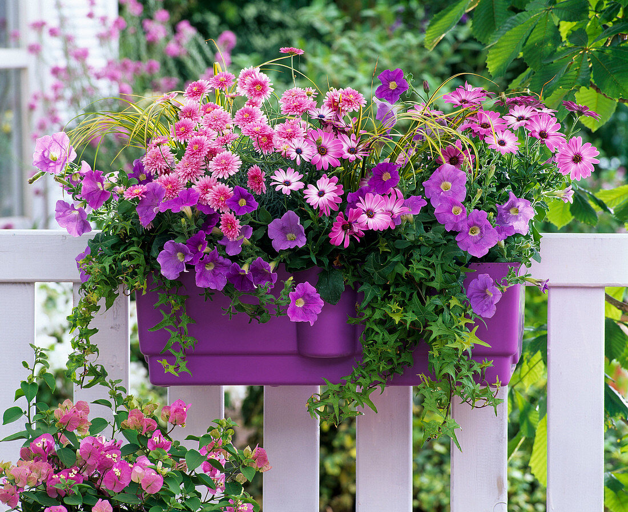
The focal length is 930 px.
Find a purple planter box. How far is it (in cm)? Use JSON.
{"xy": [306, 342], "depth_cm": 122.5}
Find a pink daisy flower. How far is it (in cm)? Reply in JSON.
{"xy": [576, 158], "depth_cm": 119.9}
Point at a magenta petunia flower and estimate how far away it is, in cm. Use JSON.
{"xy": [476, 234], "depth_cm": 115.4}
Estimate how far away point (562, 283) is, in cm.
134.4
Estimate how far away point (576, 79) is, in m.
1.376
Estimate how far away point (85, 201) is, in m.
1.210
